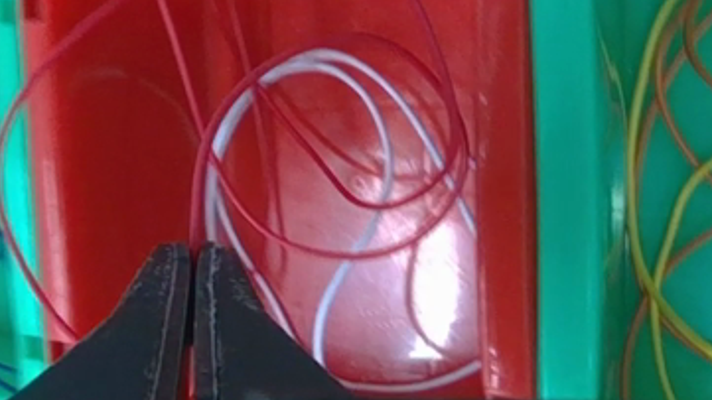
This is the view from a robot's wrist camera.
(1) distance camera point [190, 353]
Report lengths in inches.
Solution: 3.8 inches
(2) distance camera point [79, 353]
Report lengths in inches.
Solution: 3.6 inches
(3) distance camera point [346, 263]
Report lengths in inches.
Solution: 10.4 inches
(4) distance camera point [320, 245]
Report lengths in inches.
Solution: 10.5 inches
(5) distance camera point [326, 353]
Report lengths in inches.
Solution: 10.7 inches
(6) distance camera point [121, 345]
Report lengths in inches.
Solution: 3.7 inches
